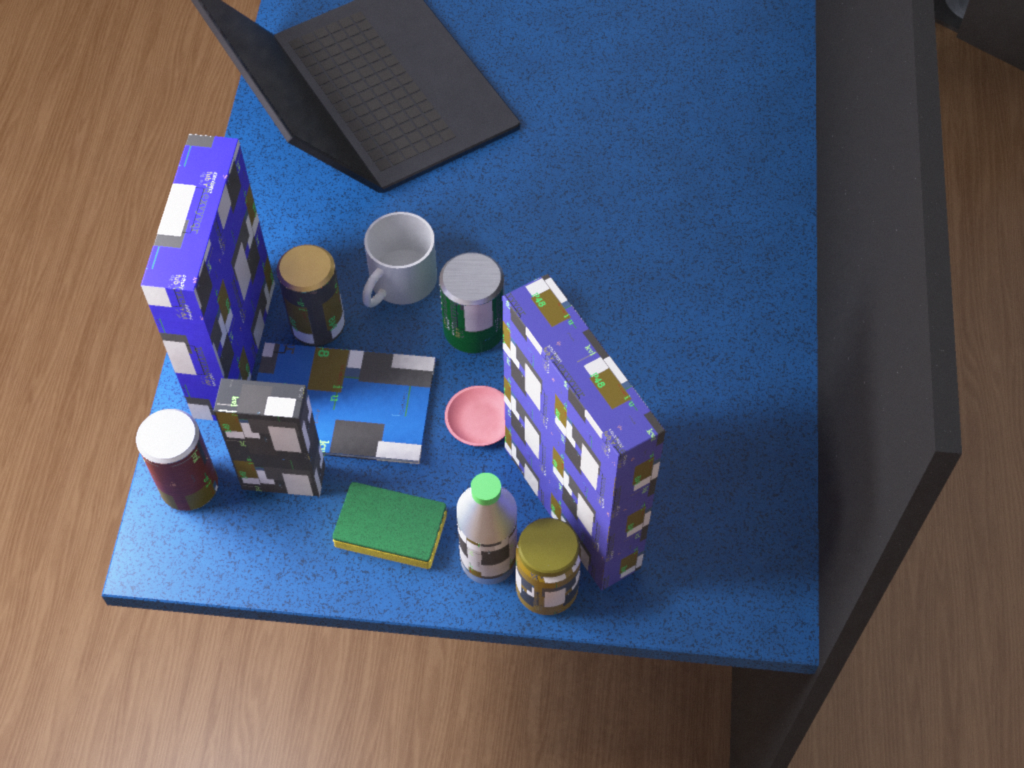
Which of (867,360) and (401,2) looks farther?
(401,2)

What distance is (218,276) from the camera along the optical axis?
4.997ft

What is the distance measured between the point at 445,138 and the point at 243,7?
139.7cm

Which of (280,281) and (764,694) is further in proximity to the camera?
(764,694)

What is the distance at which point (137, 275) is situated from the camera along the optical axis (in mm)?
2732

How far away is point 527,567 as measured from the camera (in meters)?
1.465

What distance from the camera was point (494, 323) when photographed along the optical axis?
1678 mm

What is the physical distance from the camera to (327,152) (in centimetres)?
174.5

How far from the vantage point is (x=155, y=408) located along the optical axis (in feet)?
5.525

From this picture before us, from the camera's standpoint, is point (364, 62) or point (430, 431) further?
point (364, 62)

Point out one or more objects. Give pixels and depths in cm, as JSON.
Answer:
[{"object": "can", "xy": [177, 459], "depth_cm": 151.5}, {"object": "laptop", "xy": [367, 87], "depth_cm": 192.1}]

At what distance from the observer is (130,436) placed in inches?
100.52

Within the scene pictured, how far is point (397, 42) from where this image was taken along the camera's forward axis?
77.33 inches

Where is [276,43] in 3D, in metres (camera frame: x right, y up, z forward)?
(-0.317, 0.459, 1.946)

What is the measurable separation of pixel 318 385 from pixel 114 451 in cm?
97.9

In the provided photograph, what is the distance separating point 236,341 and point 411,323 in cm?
22.5

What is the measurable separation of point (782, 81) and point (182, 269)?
89.7 centimetres

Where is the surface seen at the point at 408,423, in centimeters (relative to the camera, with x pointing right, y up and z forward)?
(-11.9, -4.5, 166.2)
